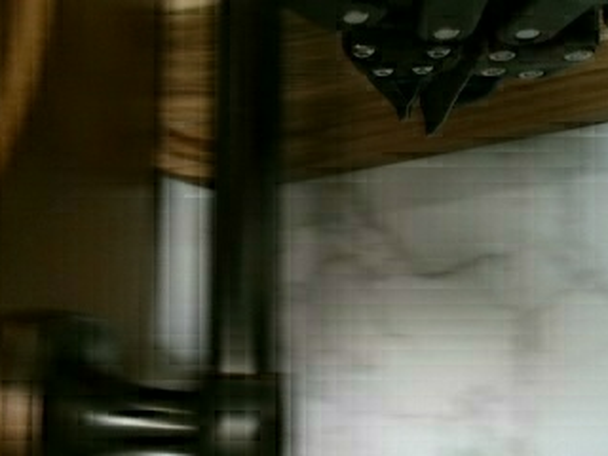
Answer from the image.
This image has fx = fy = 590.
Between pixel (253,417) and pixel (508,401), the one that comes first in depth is pixel (253,417).
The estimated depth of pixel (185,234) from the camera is 24 cm.
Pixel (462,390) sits 22 cm from the camera.
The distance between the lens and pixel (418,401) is 22 cm.
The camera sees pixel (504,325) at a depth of 22 cm.
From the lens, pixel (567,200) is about 22 cm away.
